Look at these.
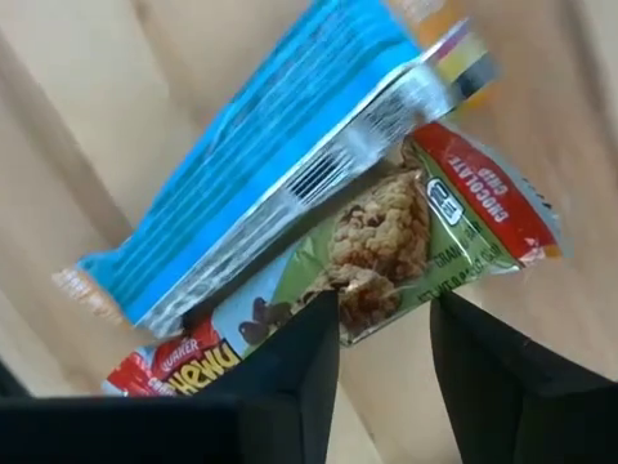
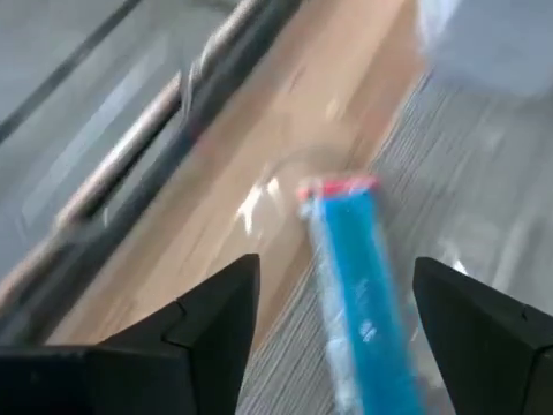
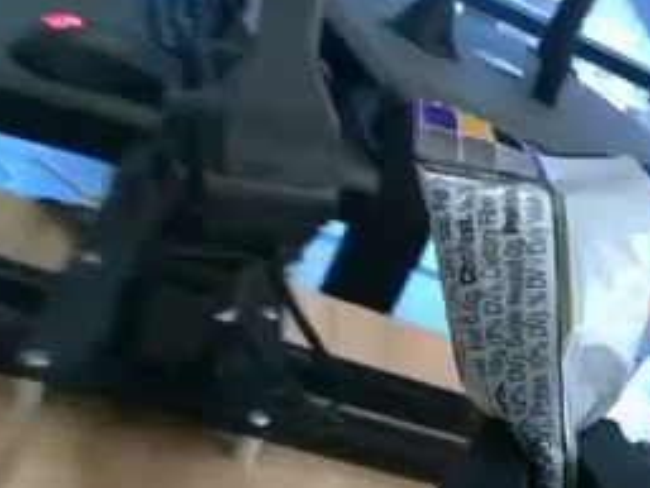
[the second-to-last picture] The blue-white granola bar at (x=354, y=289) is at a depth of 15.6 cm.
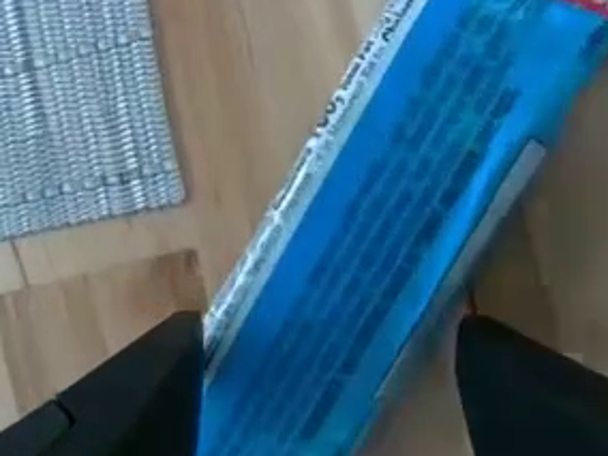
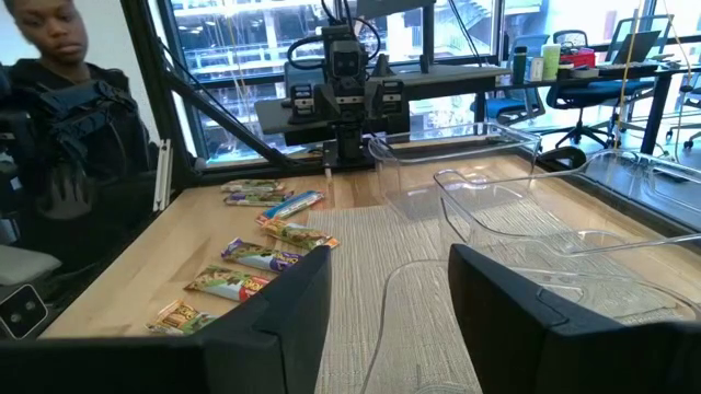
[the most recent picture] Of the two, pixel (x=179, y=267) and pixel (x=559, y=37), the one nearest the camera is pixel (x=179, y=267).
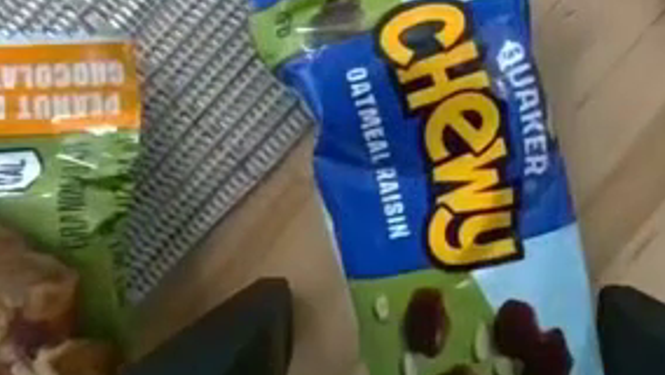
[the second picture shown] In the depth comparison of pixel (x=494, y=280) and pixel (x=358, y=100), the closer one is pixel (x=494, y=280).
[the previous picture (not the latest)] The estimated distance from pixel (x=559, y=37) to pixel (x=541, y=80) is 135.8 cm.
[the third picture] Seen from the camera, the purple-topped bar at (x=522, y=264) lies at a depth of 9.3 cm.
